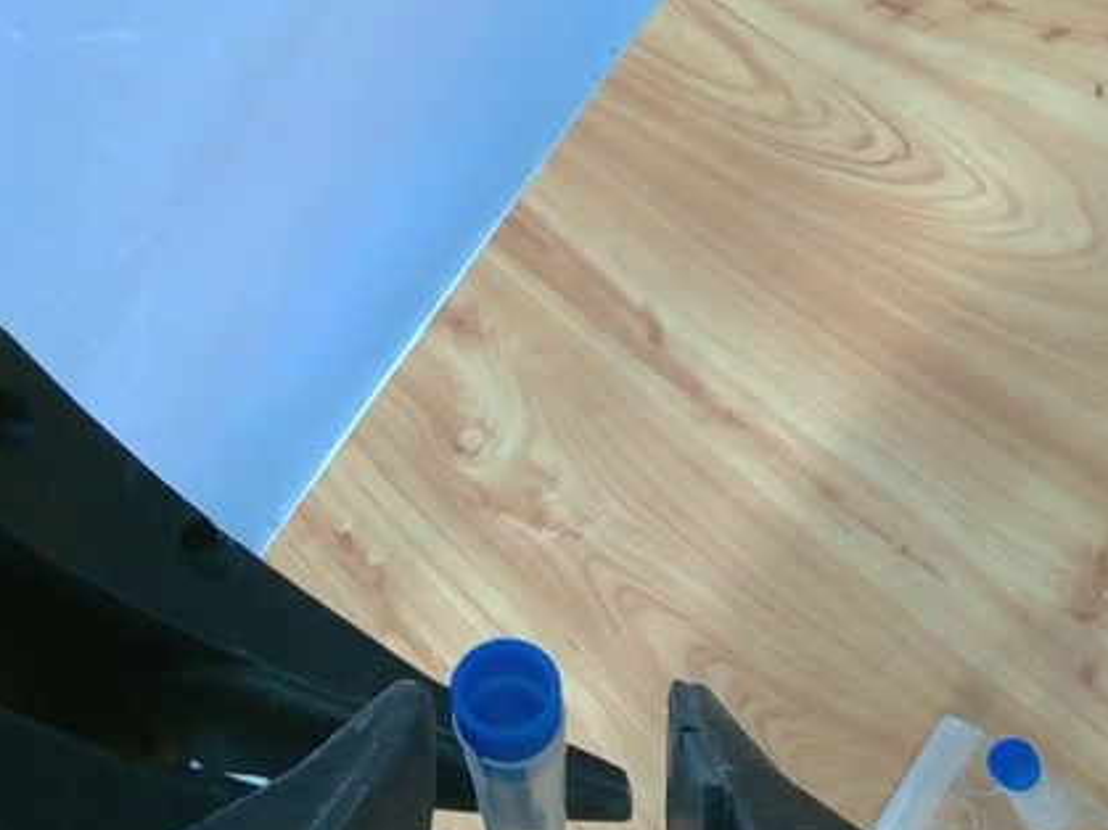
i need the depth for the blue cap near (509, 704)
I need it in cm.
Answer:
I'd estimate 13.6 cm.
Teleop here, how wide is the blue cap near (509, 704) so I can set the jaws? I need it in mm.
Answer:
13 mm, roughly.
